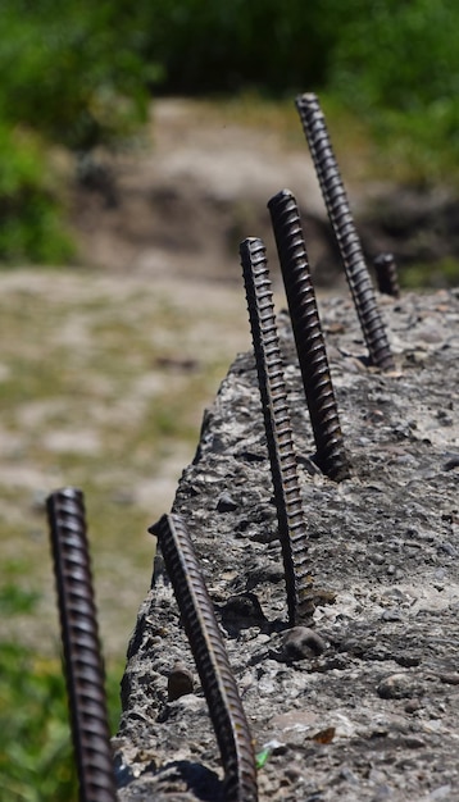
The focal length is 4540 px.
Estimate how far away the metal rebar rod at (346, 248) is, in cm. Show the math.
Opposite edges: (305, 93), (385, 369)
Real span: about 20.0 cm
Span in pixels = sqrt((385 - 305)^2 + (369 - 93)^2) = 287 px
Distance = focal length * real span / span in pixels = 4540 * 20.0 / 287 = 316.4 cm
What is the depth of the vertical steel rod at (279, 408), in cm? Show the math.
Opposite edges: (252, 237), (303, 624)
Real span: about 23.9 cm
Span in pixels = sqrt((303 - 252)^2 + (624 - 237)^2) = 390 px
Distance = focal length * real span / span in pixels = 4540 * 23.9 / 390 = 278.2 cm
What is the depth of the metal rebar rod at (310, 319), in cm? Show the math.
Opposite edges: (279, 192), (336, 481)
Real span: about 18.8 cm
Span in pixels = sqrt((336 - 279)^2 + (481 - 192)^2) = 295 px
Distance = focal length * real span / span in pixels = 4540 * 18.8 / 295 = 289.3 cm
